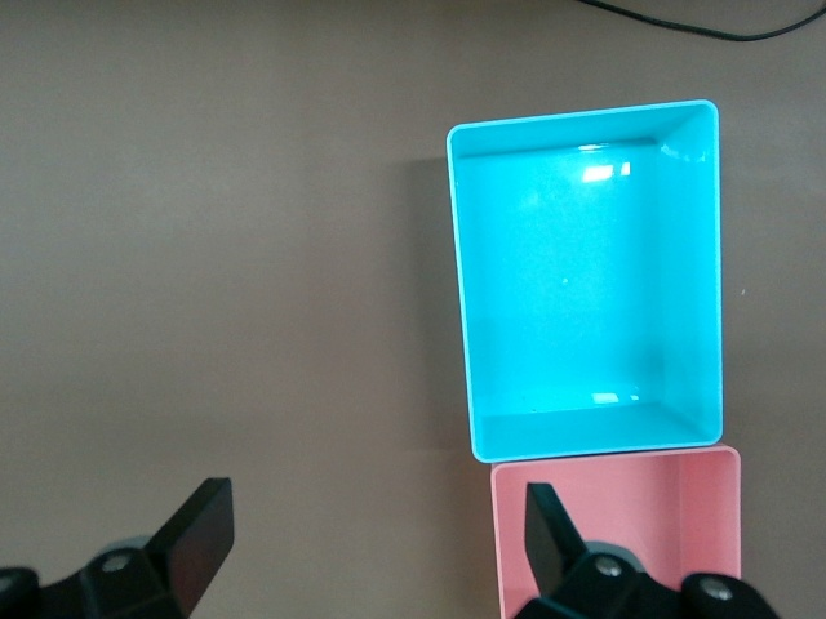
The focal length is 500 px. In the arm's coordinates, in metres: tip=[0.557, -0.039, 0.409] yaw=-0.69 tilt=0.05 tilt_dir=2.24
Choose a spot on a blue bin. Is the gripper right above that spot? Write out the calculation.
Blue bin: at (586, 271)
Where the gripper would land: (421, 326)
Gap right in the picture ≈ 0.183 m
Gap up in the picture ≈ 0.060 m
Picture right, in the arm's axes = (cos(yaw), sin(yaw)) = (cos(-0.69), sin(-0.69)) = (0.771, -0.637)
Picture up, in the arm's axes = (-sin(yaw), cos(yaw)) = (0.637, 0.771)
Move = gap right * picture right + gap up * picture up = 0.183 * (0.771, -0.637) + 0.060 * (0.637, 0.771) = (0.179, -0.070) m
Target = tip + move = (0.557, -0.039) + (0.179, -0.070) = (0.736, -0.109) m
Distance to move = sqrt(0.179^2 + (-0.070)^2) = 0.192 m
Lined up (within 0.02 m)? 0.192 >= 0.02, so no
